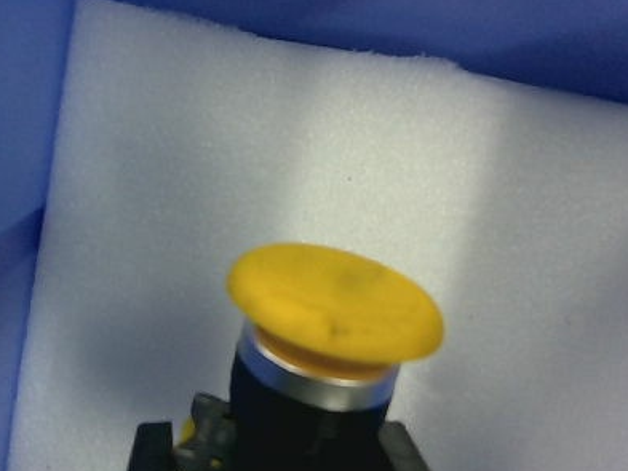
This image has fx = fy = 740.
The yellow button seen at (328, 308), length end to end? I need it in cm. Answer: 4.2 centimetres
